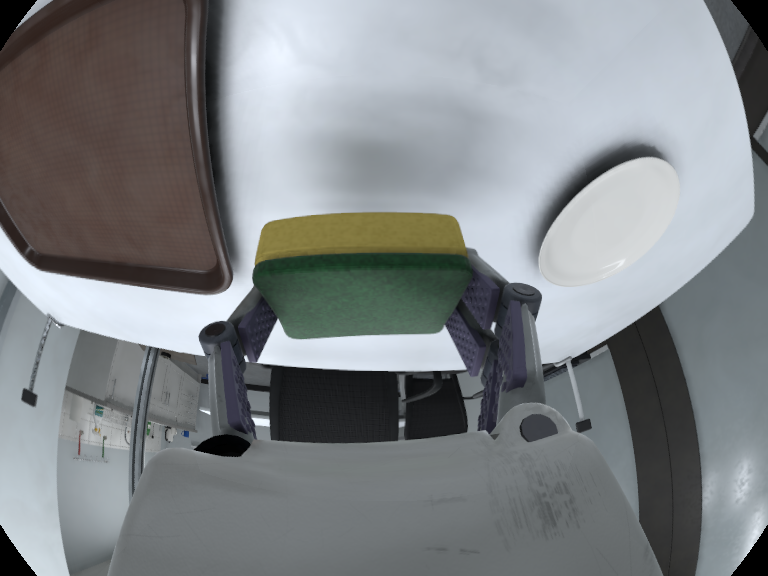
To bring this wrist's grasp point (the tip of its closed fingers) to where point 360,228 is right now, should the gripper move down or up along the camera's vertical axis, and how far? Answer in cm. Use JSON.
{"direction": "up", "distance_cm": 3.0}

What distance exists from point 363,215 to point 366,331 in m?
0.06

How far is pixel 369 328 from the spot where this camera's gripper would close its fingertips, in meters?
0.02

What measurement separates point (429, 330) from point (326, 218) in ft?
0.27

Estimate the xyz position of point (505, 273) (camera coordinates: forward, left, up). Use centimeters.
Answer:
(29.2, -14.0, 1.7)

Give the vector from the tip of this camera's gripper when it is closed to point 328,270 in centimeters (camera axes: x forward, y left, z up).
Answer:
(-3.1, 1.1, 1.2)

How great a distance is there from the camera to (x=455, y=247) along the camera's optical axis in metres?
0.11

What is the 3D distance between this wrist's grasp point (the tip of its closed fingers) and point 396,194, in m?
0.10

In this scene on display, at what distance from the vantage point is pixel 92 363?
1217 mm

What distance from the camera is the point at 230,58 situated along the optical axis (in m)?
0.10

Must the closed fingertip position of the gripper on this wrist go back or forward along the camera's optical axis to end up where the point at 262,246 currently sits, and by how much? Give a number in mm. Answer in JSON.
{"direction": "back", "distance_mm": 26}

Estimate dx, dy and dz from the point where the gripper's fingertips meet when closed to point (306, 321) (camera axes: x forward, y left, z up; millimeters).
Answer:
(0, 29, -11)

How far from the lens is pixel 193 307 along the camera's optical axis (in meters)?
0.31

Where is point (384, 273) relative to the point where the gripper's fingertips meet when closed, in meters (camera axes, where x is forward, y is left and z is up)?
(-0.028, -0.009, 0.011)

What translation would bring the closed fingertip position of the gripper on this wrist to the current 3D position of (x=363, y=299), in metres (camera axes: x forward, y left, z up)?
(-0.012, 0.000, 0.000)

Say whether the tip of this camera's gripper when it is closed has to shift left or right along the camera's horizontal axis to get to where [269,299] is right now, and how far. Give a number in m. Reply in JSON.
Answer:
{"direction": "left", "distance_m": 0.040}

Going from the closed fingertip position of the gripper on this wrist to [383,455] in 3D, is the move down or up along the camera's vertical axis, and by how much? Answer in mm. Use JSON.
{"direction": "down", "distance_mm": 22}

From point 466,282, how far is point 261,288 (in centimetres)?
8.4

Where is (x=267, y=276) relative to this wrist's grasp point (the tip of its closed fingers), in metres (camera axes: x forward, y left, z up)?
(-0.033, 0.035, 0.010)

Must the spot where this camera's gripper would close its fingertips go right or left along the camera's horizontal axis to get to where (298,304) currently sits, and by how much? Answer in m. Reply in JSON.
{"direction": "left", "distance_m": 0.029}
